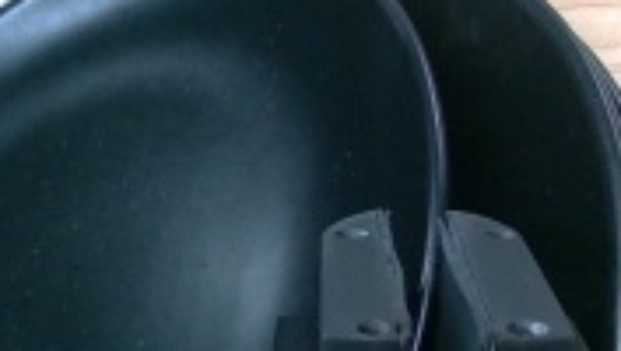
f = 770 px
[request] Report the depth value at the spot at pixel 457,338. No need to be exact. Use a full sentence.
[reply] The spot at pixel 457,338 is at a depth of 82 mm.
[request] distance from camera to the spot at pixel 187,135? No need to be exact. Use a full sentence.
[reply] The estimated depth of the spot at pixel 187,135 from the camera is 196 mm.
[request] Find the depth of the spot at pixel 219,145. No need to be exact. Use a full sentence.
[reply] The spot at pixel 219,145 has a depth from the camera of 188 mm.
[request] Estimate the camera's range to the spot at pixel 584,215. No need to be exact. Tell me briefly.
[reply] The spot at pixel 584,215 sits 94 mm from the camera.
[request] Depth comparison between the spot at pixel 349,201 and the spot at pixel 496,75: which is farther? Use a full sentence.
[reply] Measured from the camera, the farther of the spot at pixel 349,201 and the spot at pixel 496,75 is the spot at pixel 349,201.
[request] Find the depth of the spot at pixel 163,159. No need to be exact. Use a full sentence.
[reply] From the viewpoint of this photo, the spot at pixel 163,159 is 199 mm away.
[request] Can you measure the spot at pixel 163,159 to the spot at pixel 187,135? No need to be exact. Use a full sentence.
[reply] The direct distance between the spot at pixel 163,159 and the spot at pixel 187,135 works out to 9 mm.
